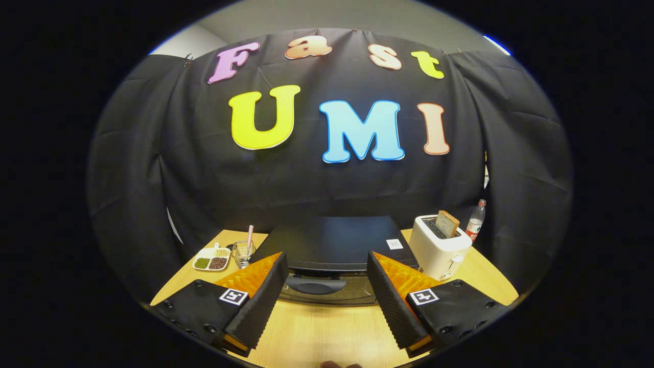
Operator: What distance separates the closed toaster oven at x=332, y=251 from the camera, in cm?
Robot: 29.8 cm.
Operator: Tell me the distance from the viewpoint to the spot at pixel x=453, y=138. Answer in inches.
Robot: 26.1 in.
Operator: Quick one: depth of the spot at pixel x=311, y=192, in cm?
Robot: 65.8 cm.
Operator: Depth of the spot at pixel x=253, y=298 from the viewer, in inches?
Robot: 2.4 in.
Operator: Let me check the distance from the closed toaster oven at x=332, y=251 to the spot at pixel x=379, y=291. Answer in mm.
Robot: 215 mm.
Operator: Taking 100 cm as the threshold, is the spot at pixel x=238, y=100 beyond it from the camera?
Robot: No.
